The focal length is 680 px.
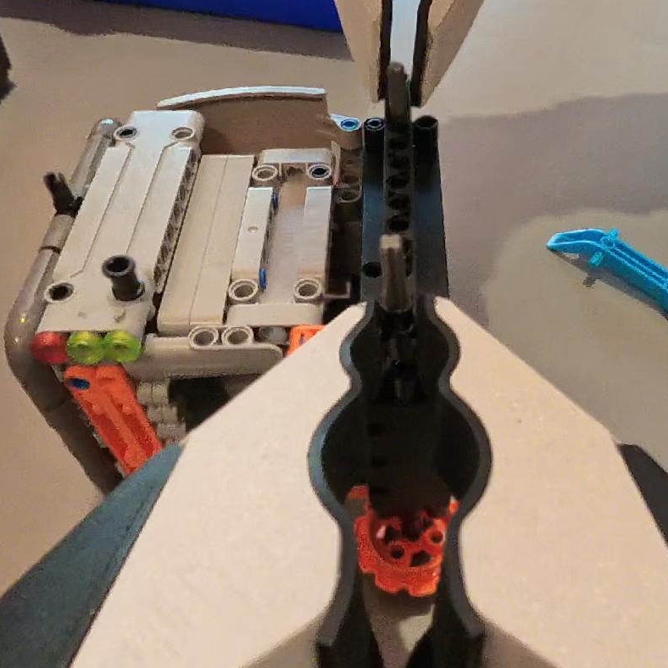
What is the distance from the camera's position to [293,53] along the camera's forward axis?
41.3cm

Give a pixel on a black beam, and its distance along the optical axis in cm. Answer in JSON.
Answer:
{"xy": [398, 188], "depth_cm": 17.8}

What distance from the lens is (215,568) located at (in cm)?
7.7

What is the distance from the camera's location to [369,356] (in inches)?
4.94

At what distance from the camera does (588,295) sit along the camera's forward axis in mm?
312

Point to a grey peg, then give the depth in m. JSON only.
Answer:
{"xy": [391, 264], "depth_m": 0.140}

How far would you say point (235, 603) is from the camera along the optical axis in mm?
72

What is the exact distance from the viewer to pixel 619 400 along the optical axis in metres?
0.275

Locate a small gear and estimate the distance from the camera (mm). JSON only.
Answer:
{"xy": [400, 549], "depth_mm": 182}

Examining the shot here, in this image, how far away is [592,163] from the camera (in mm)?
372
